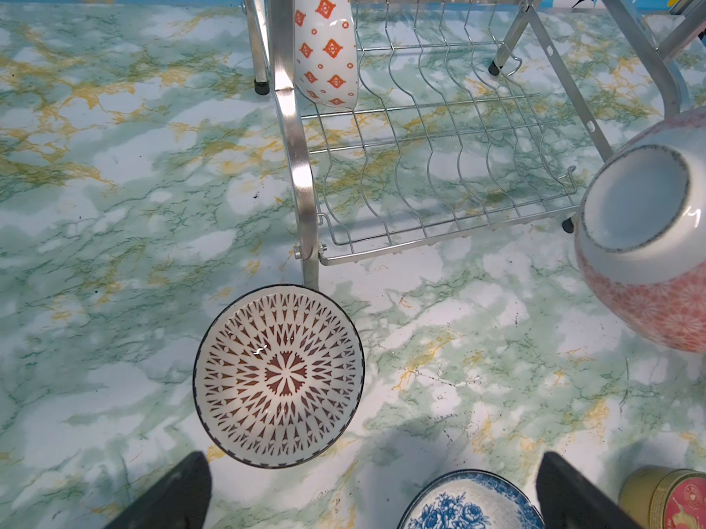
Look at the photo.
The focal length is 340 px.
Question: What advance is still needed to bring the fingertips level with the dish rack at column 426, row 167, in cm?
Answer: The dish rack at column 426, row 167: 34.0 centimetres.

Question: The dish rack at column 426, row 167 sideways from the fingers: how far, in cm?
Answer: My estimate is 6.9 centimetres to the right.

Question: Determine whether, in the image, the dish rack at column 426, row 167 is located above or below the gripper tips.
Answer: The dish rack at column 426, row 167 appears above the gripper tips in the image.

